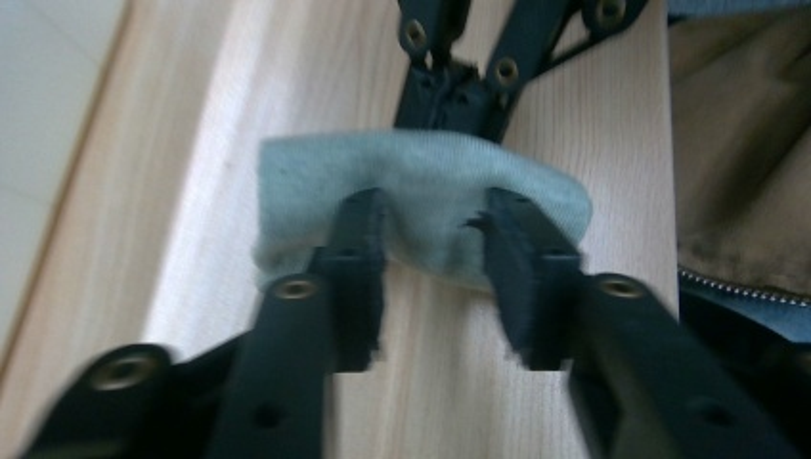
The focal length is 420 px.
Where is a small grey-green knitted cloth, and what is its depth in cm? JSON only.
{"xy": [435, 169], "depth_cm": 8.9}
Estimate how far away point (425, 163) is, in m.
0.089
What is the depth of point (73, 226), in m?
0.151
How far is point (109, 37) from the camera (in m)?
0.165
